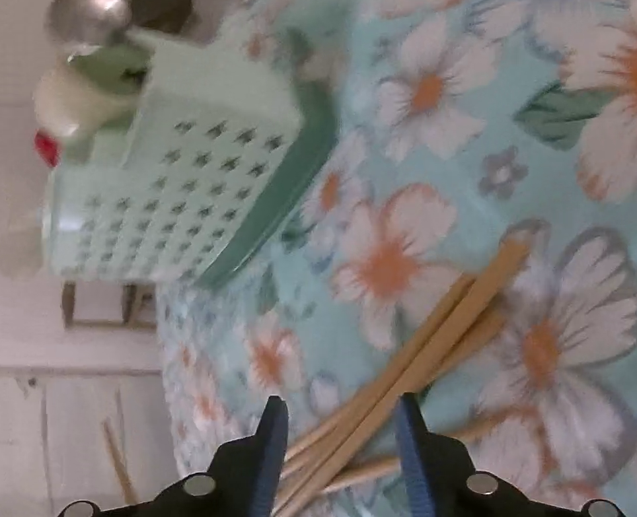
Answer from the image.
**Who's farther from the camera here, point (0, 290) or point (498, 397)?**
Point (0, 290)

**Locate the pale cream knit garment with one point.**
I can't spot any pale cream knit garment.

